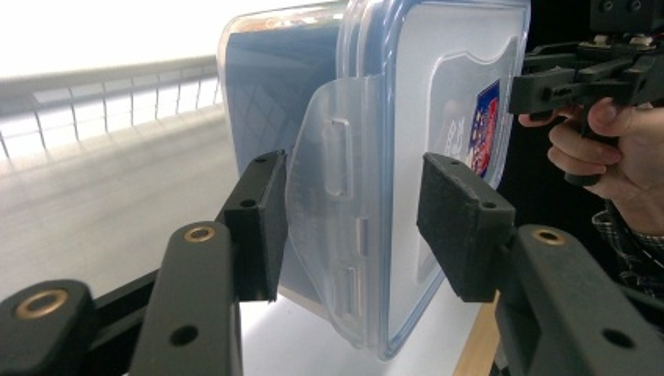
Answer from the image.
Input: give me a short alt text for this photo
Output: a clear plastic container with a clip-on lid sits between black gripper jaws while a hand holds another device at the right.
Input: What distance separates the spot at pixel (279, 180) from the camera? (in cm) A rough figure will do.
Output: 10cm
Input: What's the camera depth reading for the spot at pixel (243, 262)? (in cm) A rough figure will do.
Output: 8cm
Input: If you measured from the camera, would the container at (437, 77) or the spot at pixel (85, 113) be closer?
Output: the container at (437, 77)
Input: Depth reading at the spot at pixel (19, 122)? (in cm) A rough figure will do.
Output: 30cm
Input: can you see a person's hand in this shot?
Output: yes, on the right
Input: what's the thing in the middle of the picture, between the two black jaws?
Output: a clear plastic storage container
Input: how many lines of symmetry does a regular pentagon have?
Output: a regular pentagon has five lines of symmetry.
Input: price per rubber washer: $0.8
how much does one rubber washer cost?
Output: $0.8
